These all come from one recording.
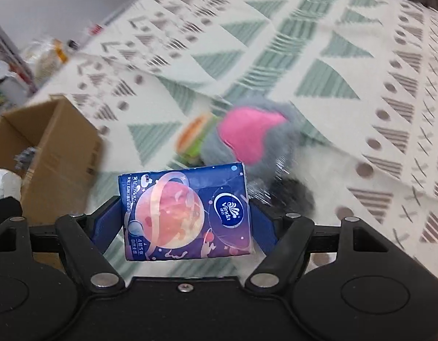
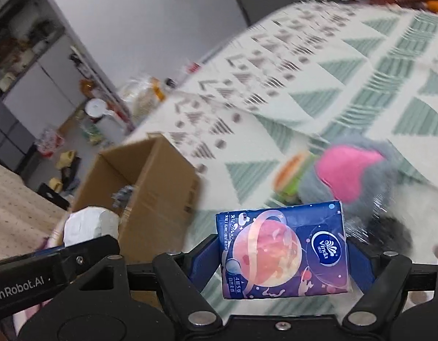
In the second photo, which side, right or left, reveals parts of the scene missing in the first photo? left
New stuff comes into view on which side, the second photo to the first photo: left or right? right
